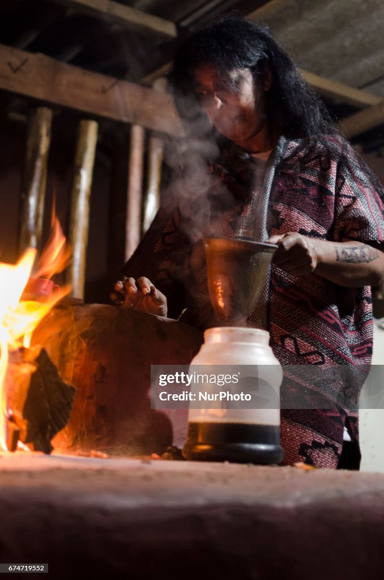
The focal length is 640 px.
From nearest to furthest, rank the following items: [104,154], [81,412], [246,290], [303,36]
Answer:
[246,290] → [81,412] → [303,36] → [104,154]

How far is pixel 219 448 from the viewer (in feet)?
4.47

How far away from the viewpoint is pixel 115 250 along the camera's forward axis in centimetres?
445

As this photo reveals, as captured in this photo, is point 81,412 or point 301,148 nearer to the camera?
point 81,412

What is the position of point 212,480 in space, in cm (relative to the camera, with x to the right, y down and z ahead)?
(3, 29, 97)

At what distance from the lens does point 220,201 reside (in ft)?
7.77

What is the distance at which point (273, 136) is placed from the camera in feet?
8.00

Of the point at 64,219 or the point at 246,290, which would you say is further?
the point at 64,219

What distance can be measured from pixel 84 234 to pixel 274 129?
2.14 meters

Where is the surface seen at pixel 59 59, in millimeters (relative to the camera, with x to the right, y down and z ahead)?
(-914, -1595, 4410)

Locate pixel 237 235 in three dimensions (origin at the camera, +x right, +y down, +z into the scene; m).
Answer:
(0.16, -0.19, 2.22)

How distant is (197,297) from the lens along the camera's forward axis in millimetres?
2256

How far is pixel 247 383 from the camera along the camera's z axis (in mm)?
1409

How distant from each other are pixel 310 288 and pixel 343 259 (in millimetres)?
182

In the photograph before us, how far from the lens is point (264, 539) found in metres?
0.85

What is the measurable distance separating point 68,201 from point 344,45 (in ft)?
6.89

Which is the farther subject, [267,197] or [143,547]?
[267,197]

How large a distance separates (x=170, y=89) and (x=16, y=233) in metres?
2.24

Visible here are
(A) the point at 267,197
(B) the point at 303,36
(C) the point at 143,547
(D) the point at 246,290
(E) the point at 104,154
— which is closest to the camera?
(C) the point at 143,547

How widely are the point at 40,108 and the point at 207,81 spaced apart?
218 centimetres

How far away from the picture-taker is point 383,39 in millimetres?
4094

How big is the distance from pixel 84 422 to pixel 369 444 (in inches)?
128

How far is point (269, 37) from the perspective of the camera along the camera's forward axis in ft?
8.15
